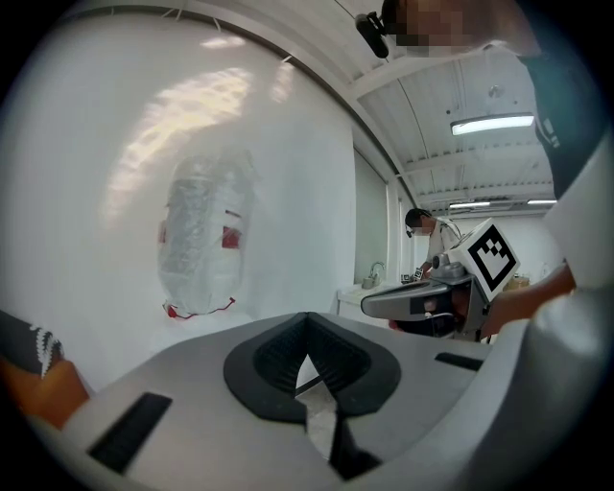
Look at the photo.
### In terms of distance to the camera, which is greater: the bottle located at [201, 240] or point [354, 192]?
Point [354, 192]

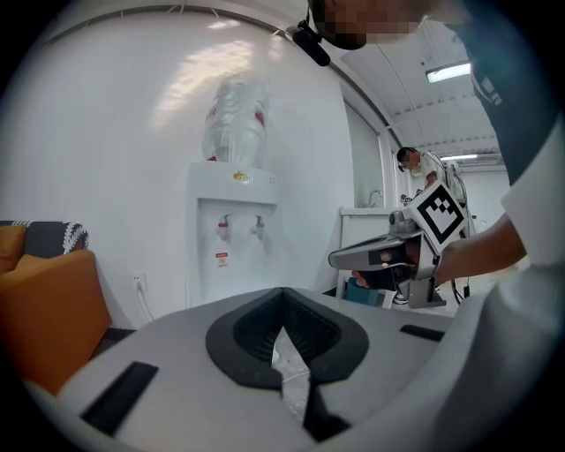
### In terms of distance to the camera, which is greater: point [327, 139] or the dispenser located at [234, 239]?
Point [327, 139]

